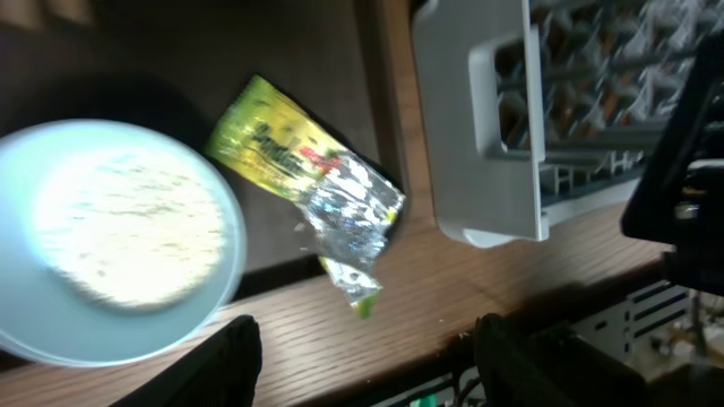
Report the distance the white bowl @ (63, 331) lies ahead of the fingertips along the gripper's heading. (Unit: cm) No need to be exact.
Still 6 cm.
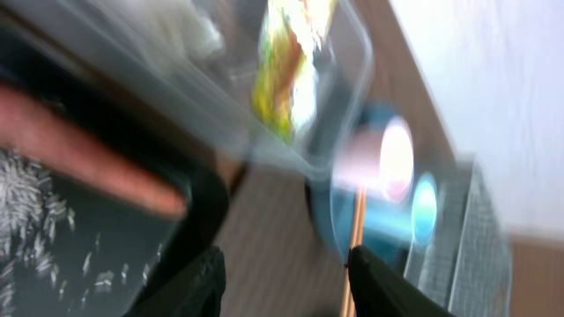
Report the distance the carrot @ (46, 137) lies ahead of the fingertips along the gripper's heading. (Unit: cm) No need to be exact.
Still 6 cm.
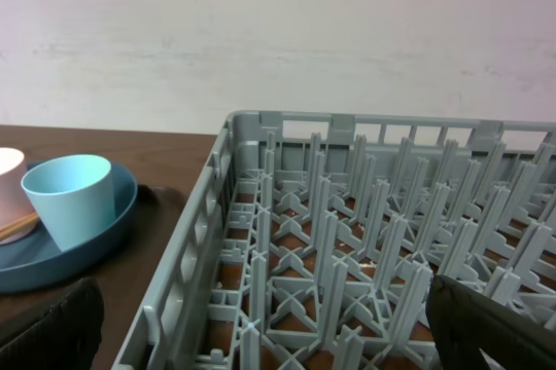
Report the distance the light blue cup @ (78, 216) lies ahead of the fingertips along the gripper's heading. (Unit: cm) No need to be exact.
Still 19 cm.
